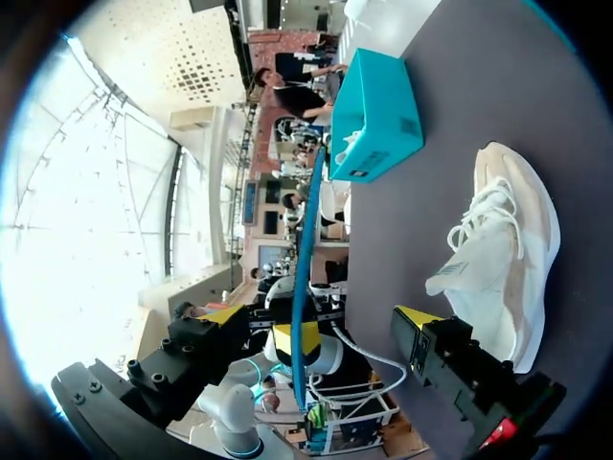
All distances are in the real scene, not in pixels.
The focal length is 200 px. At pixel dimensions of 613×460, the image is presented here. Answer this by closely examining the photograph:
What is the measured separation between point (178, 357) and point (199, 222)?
8.569 metres

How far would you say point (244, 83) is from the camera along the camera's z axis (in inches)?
210.46

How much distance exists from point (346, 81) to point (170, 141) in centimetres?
894.6

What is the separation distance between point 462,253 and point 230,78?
826.2 cm

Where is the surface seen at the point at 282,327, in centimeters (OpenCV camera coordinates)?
(-5.1, 12.2, 24.6)

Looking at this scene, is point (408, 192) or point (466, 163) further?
point (408, 192)

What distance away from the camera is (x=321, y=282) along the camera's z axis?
8.083ft

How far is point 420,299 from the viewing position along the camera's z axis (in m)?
0.382

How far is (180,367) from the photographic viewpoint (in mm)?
44

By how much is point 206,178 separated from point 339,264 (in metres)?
6.798

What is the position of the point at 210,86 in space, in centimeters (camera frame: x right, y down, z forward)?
(-412.8, -556.5, 514.3)

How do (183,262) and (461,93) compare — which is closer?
(461,93)

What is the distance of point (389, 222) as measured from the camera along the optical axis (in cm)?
55.0

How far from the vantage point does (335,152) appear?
2.310 feet

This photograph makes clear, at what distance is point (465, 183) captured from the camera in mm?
262

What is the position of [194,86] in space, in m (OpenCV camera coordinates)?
(-4.803, -5.685, 4.965)

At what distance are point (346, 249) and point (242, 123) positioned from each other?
6.720 meters

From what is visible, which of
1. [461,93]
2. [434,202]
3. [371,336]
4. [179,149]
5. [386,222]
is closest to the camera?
[461,93]

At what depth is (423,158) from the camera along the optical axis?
0.376m

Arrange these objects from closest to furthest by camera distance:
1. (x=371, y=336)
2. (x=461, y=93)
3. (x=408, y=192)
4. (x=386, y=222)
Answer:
(x=461, y=93) → (x=408, y=192) → (x=386, y=222) → (x=371, y=336)

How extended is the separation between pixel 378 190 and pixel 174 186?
28.709ft

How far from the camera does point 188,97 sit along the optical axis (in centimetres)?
519.2

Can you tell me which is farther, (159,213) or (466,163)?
(159,213)
